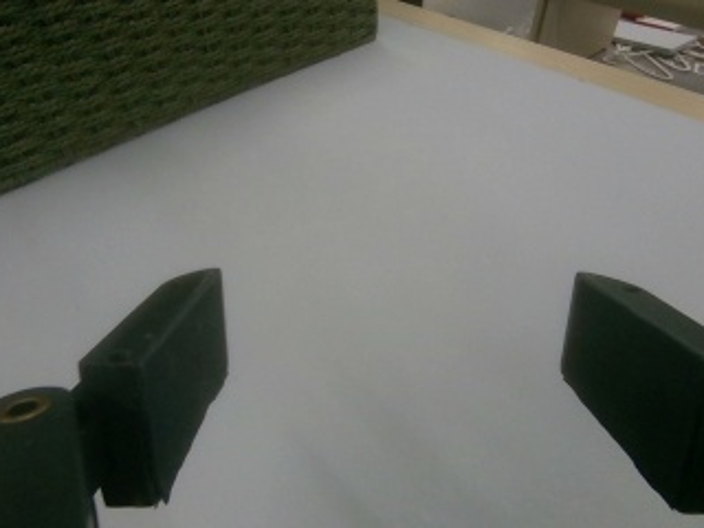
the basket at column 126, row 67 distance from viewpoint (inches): 13.1
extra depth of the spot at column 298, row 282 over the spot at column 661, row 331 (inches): 7.1
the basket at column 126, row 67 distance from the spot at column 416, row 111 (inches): 8.5
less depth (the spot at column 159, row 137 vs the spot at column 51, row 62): spot at column 51, row 62
